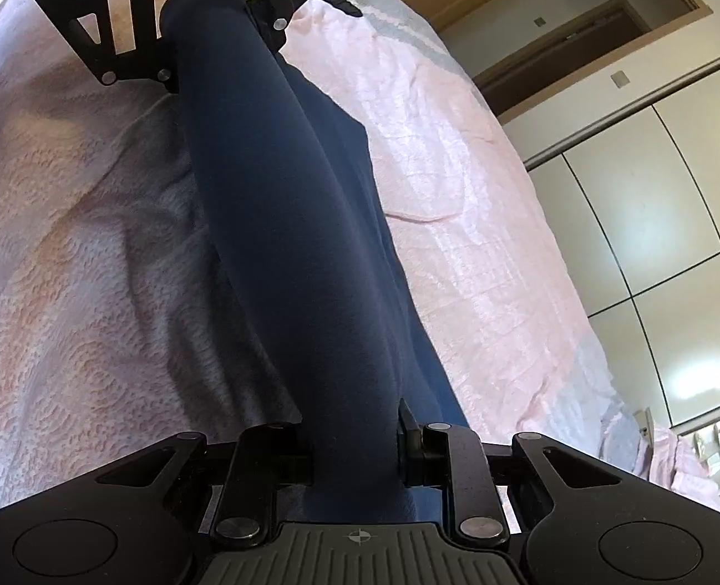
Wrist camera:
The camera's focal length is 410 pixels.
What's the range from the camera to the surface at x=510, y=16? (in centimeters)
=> 233.9
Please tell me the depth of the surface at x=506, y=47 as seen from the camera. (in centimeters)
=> 243.4
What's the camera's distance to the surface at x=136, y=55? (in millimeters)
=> 156
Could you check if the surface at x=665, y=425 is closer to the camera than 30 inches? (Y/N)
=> N
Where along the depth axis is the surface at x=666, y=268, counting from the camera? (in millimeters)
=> 1563
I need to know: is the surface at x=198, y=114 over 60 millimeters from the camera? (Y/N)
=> Y
